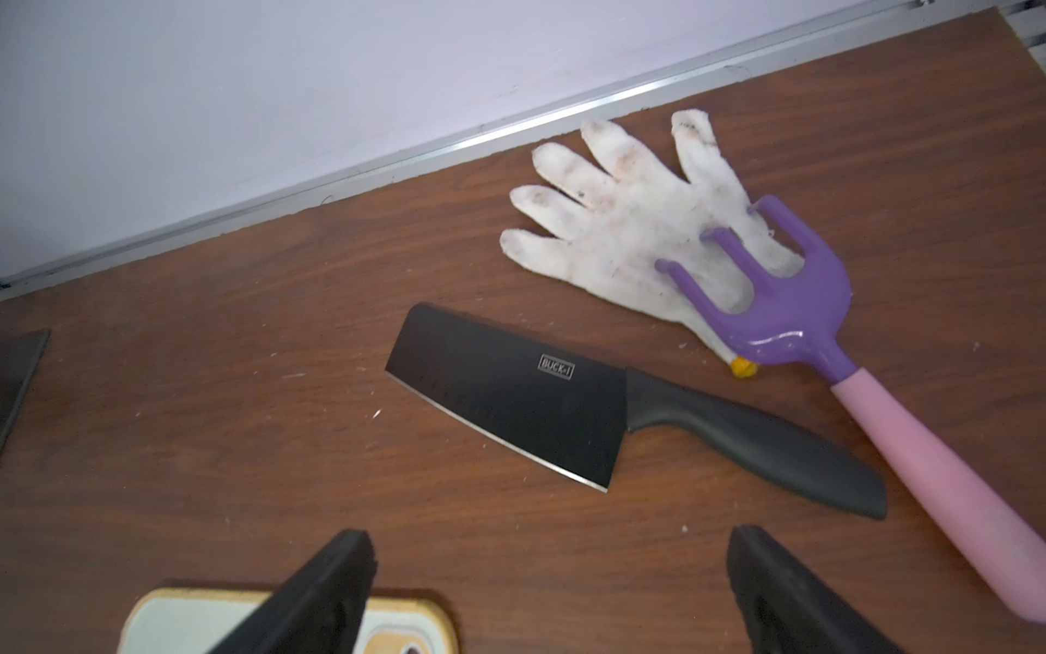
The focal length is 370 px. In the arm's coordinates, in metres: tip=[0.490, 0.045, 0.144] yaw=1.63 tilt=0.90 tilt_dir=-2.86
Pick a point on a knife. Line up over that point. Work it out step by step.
Knife: pixel (557, 405)
Spot straight below the gripper: (595, 515)
Error right in the picture: about -0.020 m
Error up in the picture: about 0.058 m
Picture right, in the arm's axes = (cos(yaw), sin(yaw)) = (cos(1.63), sin(1.63)) = (-0.059, 0.998)
Picture up, in the arm's axes = (-sin(yaw), cos(yaw)) = (-0.998, -0.059)
Move = error right * picture right + error up * picture up = -0.020 * (-0.059, 0.998) + 0.058 * (-0.998, -0.059) = (-0.057, -0.023) m
Target = tip + move = (0.490, 0.045) + (-0.057, -0.023) = (0.433, 0.022) m
Length of the move = sqrt((-0.057)^2 + (-0.023)^2) = 0.061 m
Lined up to begin with (within 0.02 m)? 0.061 >= 0.02, so no
